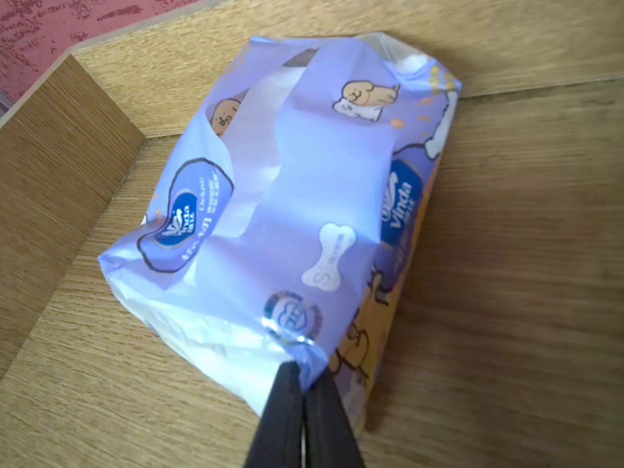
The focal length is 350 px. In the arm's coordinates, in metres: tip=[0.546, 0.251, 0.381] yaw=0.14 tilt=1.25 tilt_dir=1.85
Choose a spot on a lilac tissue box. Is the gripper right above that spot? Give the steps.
Lilac tissue box: at (293, 211)
Where the gripper would land: (301, 382)
Gap right in the picture ≈ 0.004 m
Gap up in the picture ≈ 0.042 m
Picture right, in the arm's axes = (cos(yaw), sin(yaw)) = (cos(0.14), sin(0.14)) = (0.990, 0.140)
Picture up, in the arm's axes = (-sin(yaw), cos(yaw)) = (-0.140, 0.990)
Move = gap right · picture right + gap up · picture up = 0.004 · (0.990, 0.140) + 0.042 · (-0.140, 0.990) = (-0.002, 0.042) m
Target = tip + move = (0.546, 0.251) + (-0.002, 0.042) = (0.544, 0.293) m
Distance to move = √((-0.002)² + 0.042²) = 0.042 m
Lined up (within 0.02 m)? 0.042 ≥ 0.02, so no
